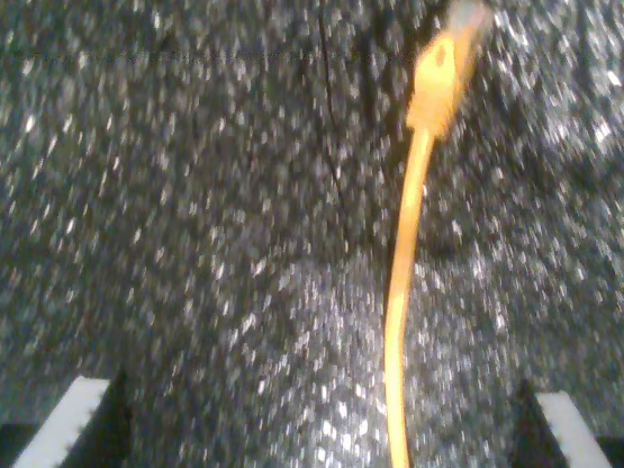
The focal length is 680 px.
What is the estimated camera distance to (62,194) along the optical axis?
0.709ft

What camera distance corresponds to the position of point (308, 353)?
22.9cm

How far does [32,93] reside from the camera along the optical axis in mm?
207

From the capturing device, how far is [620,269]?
0.215m

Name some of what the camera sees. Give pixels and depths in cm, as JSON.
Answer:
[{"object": "plug", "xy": [467, 14], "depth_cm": 19.0}]

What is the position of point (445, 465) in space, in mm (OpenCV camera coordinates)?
(47, 80, 240)

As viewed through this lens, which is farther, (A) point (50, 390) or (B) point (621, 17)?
(A) point (50, 390)

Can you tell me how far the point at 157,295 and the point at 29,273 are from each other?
0.042 metres

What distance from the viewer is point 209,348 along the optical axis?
0.754 ft

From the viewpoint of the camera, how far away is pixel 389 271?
0.219 metres

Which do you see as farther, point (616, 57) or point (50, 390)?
point (50, 390)

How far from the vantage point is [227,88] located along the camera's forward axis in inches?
8.03

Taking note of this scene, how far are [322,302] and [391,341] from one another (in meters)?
0.026

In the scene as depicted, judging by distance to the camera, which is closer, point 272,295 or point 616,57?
point 616,57

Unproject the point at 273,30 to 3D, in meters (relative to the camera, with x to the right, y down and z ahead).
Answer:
(-0.011, -0.059, 0.198)

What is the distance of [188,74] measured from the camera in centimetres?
20.3

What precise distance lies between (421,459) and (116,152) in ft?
0.476

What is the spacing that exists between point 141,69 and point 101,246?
0.190 ft
